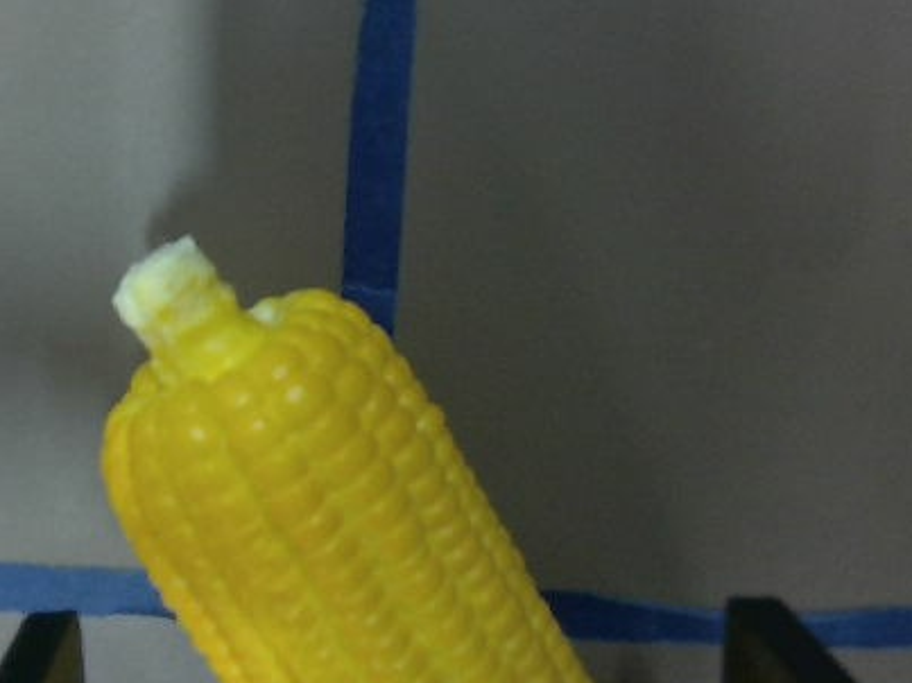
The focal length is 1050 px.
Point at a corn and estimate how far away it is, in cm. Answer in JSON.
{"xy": [299, 507], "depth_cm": 14.2}
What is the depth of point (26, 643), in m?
0.134
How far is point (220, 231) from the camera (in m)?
0.184
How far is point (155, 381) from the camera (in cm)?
15.3
